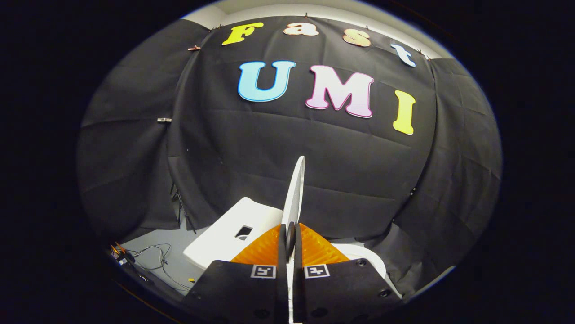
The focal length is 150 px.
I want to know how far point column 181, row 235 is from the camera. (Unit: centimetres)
84.9
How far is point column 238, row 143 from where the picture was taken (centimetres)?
73.9
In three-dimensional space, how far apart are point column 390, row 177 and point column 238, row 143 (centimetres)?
89.6
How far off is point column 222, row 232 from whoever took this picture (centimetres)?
31.8
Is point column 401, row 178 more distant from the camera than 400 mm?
yes
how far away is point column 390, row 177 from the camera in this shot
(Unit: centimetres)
73.0
